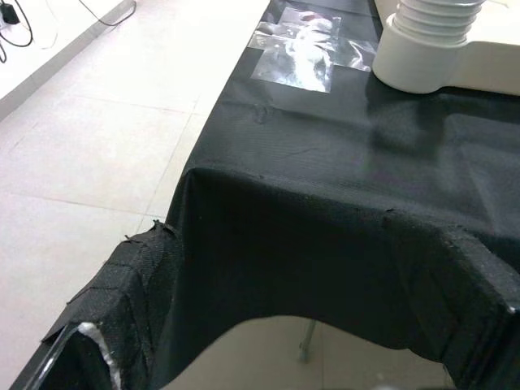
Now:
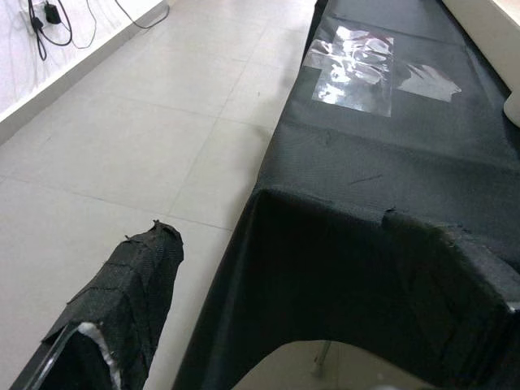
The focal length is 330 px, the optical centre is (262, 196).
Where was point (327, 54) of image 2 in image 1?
[271, 35]
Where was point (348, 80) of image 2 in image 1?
[291, 59]
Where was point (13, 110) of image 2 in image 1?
out of view
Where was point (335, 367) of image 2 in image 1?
[319, 349]
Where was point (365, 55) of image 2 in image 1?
[309, 35]
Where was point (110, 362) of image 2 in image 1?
on the gripper
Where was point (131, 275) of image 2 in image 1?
on the gripper
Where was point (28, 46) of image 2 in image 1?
out of view
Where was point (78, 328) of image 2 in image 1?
on the gripper
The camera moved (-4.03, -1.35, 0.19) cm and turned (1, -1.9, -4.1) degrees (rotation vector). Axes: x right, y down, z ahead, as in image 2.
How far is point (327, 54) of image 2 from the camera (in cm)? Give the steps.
In image 1: (271, 35)
Lens distortion: small
With the camera's turn undone = (271, 35) rotated by (-1, 1.9, 4.1) degrees = (293, 43)
Parallax in x = 293 − 327 = -34 px
Pixels from centre = 293 − 262 = 31 px
Depth = (focal length × move right − pixels from centre × move ahead) / parallax = (330 × (-4.03) − 31 × 0.19) / (-34) = (-1329.9 − 5.89) / (-34) = -1335.79 / (-34) = 39.3 cm
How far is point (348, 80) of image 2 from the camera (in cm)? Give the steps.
In image 1: (291, 59)
Lens distortion: small
With the camera's turn undone = (291, 59) rotated by (-1, 1.9, 4.1) degrees = (311, 68)
Parallax in x = 311 − 348 = -37 px
Pixels from centre = 311 − 262 = 49 px
Depth = (focal length × move right − pixels from centre × move ahead) / parallax = (330 × (-4.03) − 49 × 0.19) / (-37) = (-1329.9 − 9.31) / (-37) = -1339.21 / (-37) = 36.2 cm
